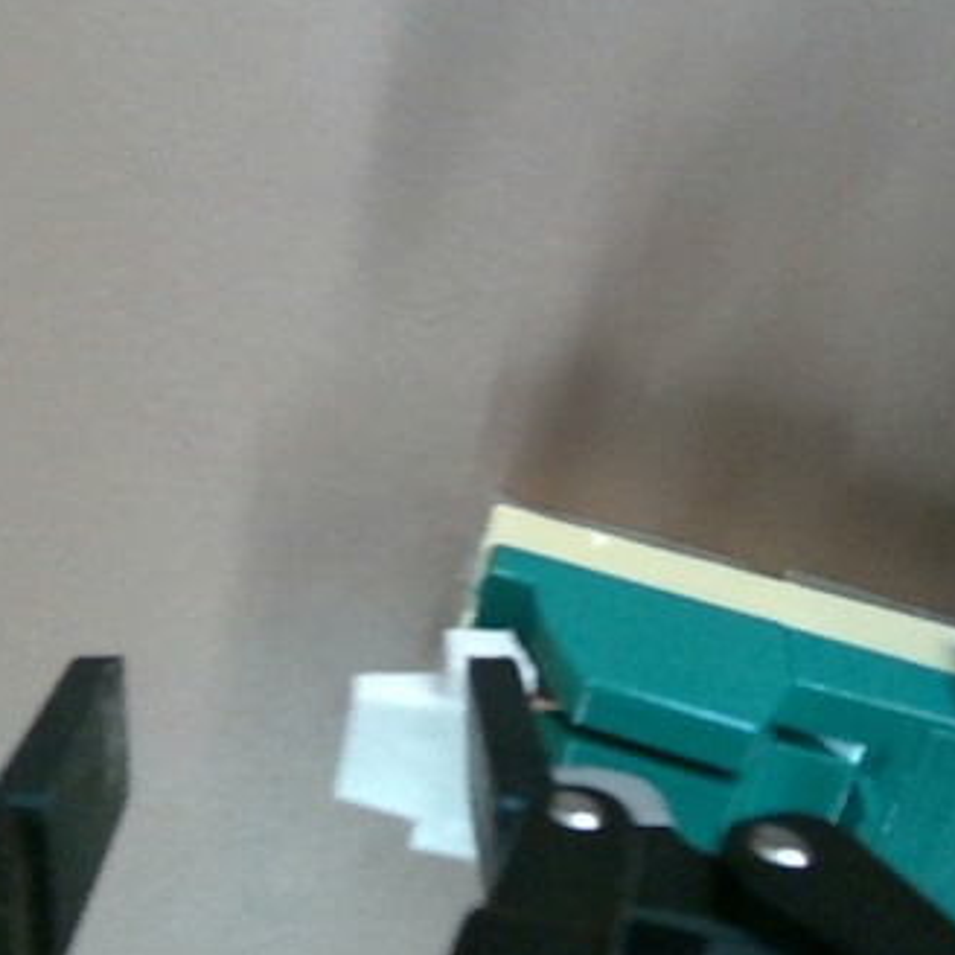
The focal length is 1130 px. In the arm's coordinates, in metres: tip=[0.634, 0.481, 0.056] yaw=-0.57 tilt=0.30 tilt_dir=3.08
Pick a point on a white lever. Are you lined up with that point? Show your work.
White lever: at (403, 746)
Going straight down, the gripper lands at: (385, 551)
Offset right in the picture ≈ 0.015 m
Offset up in the picture ≈ -0.006 m
Picture right, in the arm's axes = (cos(yaw), sin(yaw)) = (cos(-0.57), sin(-0.57)) = (0.842, -0.540)
Picture up, in the arm's axes = (-sin(yaw), cos(yaw)) = (0.540, 0.842)
Move = offset right × picture right + offset up × picture up = 0.015 × (0.842, -0.540) + (-0.006) × (0.540, 0.842) = (0.009, -0.013) m
Goal = tip + move = (0.634, 0.481) + (0.009, -0.013) = (0.643, 0.468) m
Length of the move = √(0.009² + (-0.013)²) = 0.016 m
Lined up (within 0.02 m)? 0.016 < 0.02, so yes
